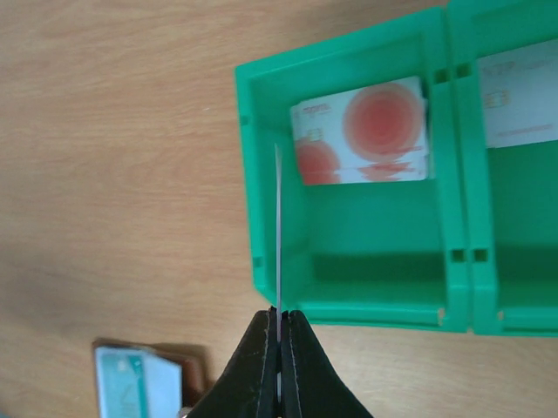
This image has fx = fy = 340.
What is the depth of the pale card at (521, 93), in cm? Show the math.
True span: about 5.6 cm
Edge pixels: (517, 48), (527, 144)
Span in the image = sqrt((527 - 517)^2 + (144 - 48)^2) = 97 px
Distance = focal length * true span / span in the image = 340 * 5.6 / 97 = 19.6 cm
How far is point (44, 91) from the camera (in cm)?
41.5
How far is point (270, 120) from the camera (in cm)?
23.3
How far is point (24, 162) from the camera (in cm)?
43.8
